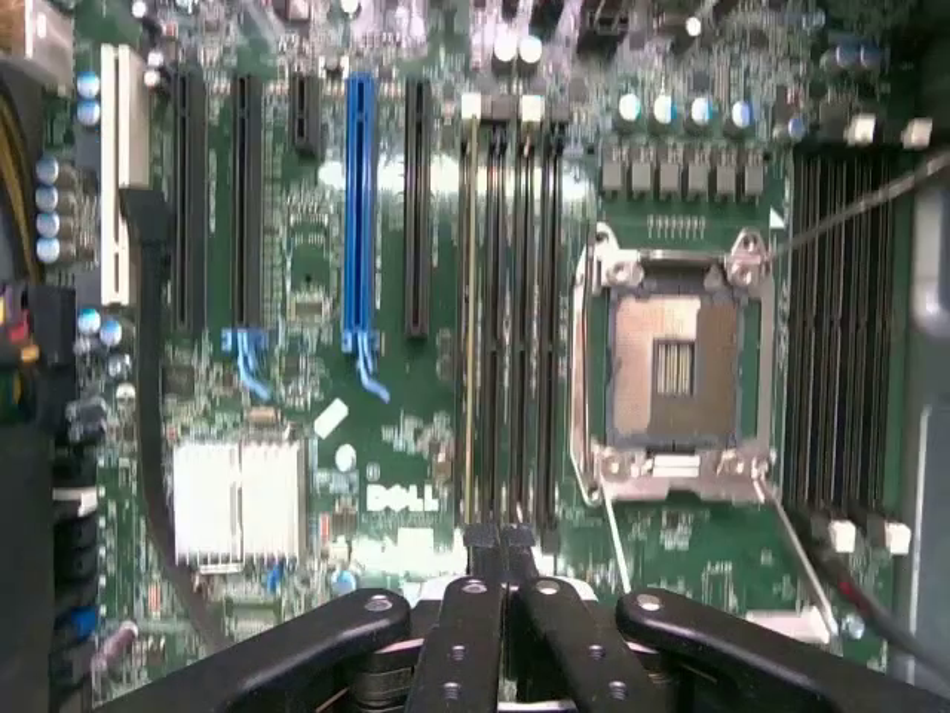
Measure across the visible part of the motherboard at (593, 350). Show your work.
Physical size ≈ 30.2 cm
Endpoints: (76, 350), (903, 350)
Apparent size = 903 - 76 = 827 px
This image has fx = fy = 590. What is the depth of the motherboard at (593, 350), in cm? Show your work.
Distance from the camera = focal length * physical size / apparent size = 590 * 30.2 / 827 = 21.5 cm
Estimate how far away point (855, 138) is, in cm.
19.9
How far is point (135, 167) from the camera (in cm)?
20.0
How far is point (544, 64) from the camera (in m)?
0.213
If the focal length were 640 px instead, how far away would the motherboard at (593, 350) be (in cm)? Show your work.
Distance from the camera = focal length * physical size / apparent size = 640 * 30.2 / 827 = 23.4 cm
